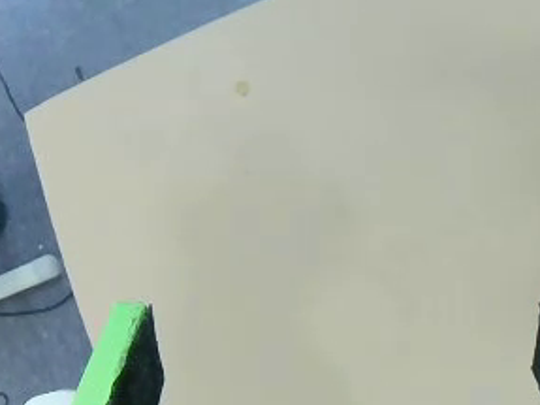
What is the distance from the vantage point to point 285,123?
0.74 meters

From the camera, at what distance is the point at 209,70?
0.78m

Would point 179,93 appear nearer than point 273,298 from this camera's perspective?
No

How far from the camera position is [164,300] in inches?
27.67

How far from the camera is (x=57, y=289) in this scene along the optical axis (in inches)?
66.12

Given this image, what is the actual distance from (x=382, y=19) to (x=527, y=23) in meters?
0.17

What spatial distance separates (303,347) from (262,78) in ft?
1.00

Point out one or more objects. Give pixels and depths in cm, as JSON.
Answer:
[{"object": "bare tan table", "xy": [501, 151], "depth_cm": 69.2}]

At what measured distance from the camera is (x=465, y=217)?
2.220 feet

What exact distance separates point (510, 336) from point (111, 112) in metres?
0.51

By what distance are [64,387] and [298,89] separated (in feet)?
3.80

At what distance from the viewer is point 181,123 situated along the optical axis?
0.77 m

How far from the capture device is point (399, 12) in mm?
764

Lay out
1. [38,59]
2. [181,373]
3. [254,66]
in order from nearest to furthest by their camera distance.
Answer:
[181,373]
[254,66]
[38,59]

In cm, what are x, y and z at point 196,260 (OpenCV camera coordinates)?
(-7.7, 6.1, 71.0)

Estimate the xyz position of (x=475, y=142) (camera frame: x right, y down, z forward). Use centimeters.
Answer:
(21.7, -6.2, 69.9)

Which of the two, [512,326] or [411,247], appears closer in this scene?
[512,326]

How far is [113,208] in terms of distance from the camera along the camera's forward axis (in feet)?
2.45
